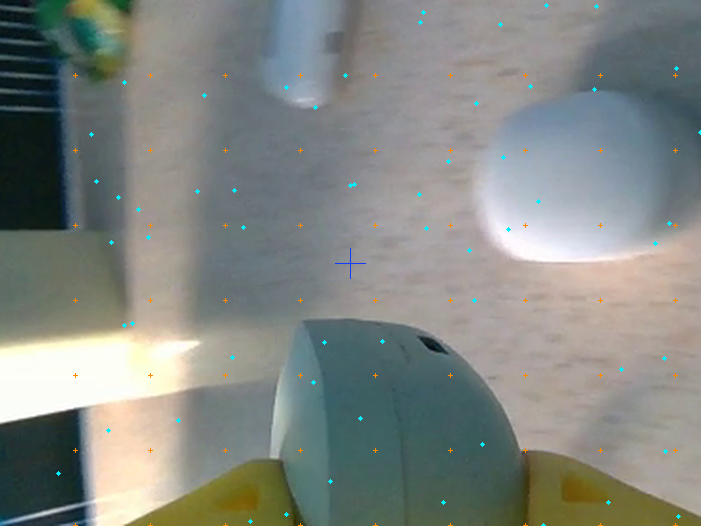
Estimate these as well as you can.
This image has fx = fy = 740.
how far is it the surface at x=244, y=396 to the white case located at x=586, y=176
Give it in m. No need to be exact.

0.29 m

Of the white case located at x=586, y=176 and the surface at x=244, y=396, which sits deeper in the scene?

the surface at x=244, y=396

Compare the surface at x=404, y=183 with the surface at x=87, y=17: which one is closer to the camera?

the surface at x=404, y=183

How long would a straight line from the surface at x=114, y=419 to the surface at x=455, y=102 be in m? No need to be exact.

0.52 m

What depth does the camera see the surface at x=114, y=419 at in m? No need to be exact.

0.66 m

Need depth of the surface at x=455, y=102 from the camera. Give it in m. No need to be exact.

0.24 m

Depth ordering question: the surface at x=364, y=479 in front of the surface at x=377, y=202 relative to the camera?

yes

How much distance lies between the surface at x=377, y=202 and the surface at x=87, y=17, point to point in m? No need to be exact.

0.37 m

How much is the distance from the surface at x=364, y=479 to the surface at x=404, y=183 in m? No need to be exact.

0.20 m

